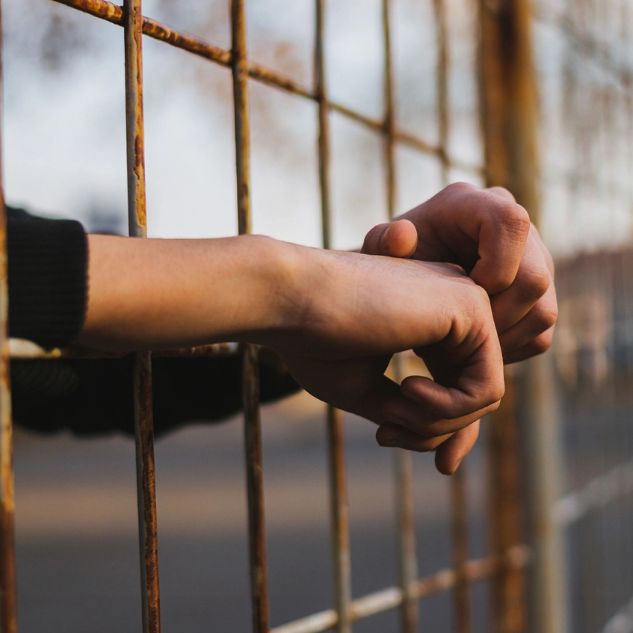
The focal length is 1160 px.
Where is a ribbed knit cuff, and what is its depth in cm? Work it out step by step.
Location: (46, 278)
Edges: (40, 218), (52, 347)
Size in the image = √((52 - 40)² + (347 - 218)²) = 130 px
Real size ≈ 10.0 cm
Distance from the camera = focal length × real size / size in the image = 1160 × 10.0 / 130 = 89.2 cm
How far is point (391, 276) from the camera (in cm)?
100.4
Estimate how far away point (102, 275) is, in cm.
88.1
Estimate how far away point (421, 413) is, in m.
1.02
